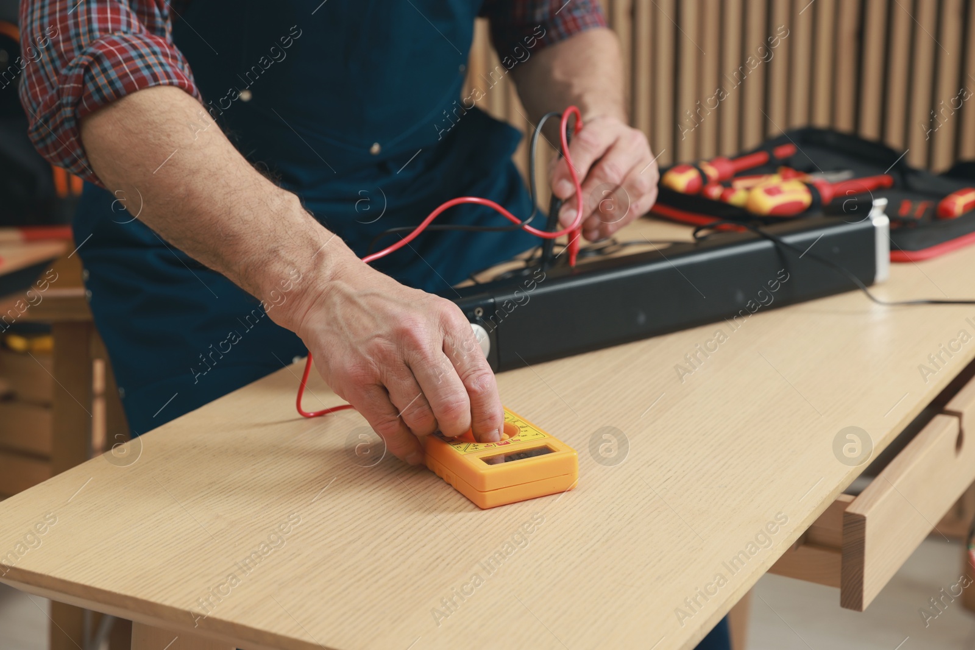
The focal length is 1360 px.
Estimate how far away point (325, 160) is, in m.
1.200
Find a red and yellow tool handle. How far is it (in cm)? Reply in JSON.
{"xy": [719, 169], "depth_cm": 150.4}
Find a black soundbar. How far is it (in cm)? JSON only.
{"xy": [670, 289], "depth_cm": 107.3}
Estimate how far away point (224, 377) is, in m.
1.124
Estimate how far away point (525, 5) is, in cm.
137.9
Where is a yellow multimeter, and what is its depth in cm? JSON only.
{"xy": [503, 463], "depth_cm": 82.9}
